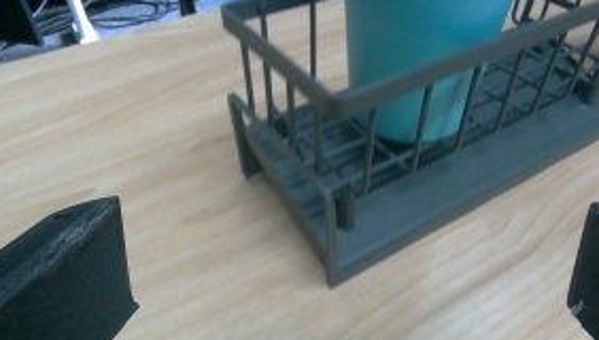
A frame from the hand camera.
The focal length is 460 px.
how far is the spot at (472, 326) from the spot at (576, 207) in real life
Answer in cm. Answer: 10.5 centimeters
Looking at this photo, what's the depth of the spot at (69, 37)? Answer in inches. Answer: 69.5 inches
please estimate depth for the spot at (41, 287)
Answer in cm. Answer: 6.2 centimeters
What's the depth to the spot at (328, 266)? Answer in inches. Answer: 8.3 inches
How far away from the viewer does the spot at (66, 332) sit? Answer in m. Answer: 0.067 meters
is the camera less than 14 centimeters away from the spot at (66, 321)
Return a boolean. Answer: true
